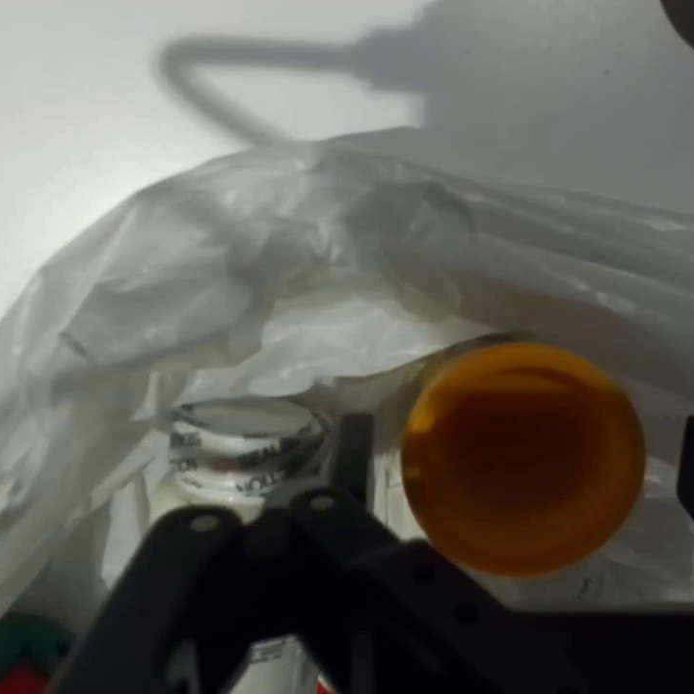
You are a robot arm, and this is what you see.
Tell me if the orange container would slide into a 10 cm opening without touching the sides.
a: No
b: Yes
-> b
